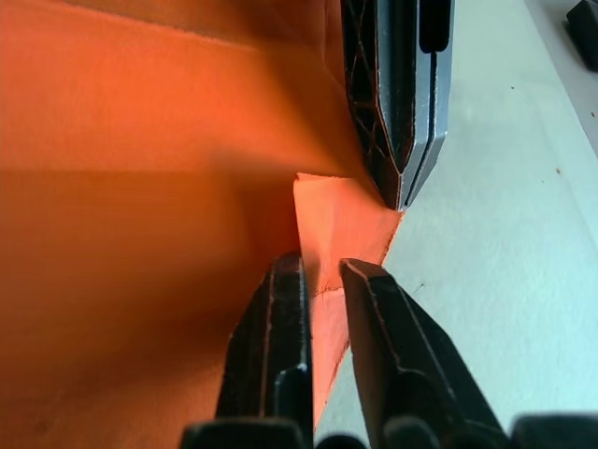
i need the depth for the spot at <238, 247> The camera is 10.0 centimeters from the spot at <238, 247>.
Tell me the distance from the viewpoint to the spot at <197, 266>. 9.3 centimeters or so.
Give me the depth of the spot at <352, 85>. It's roughly 11.2 centimeters from the lens.
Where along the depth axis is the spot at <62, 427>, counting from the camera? Its depth is about 7.3 centimeters.
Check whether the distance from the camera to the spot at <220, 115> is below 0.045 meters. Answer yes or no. No
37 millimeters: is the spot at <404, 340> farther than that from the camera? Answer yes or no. Yes
